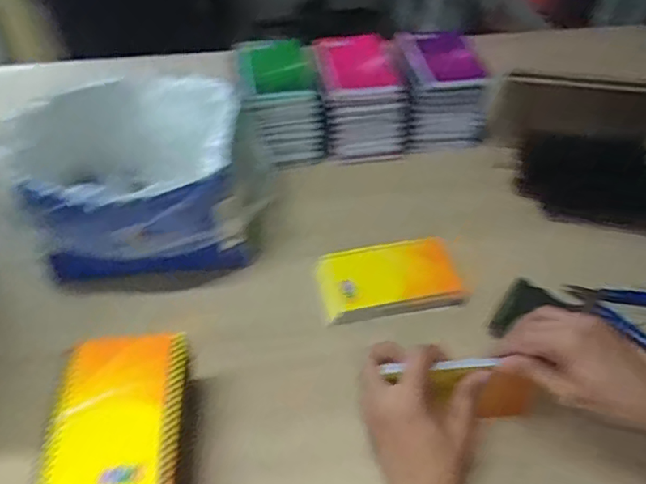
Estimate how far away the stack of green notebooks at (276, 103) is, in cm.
73.3
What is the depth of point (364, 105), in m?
0.696
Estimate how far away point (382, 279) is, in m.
0.581
